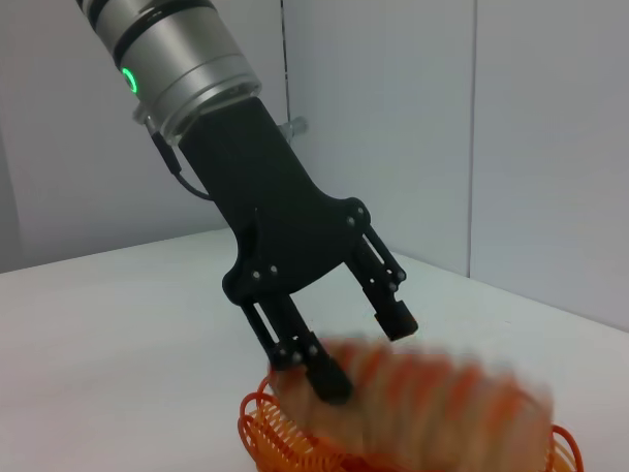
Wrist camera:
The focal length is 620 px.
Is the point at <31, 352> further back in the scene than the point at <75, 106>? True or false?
False
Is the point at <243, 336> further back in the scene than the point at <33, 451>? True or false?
True
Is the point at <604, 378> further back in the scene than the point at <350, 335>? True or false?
False
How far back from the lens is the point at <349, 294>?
68.4 centimetres
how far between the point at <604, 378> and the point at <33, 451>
41.9 centimetres
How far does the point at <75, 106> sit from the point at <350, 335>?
54.7 centimetres
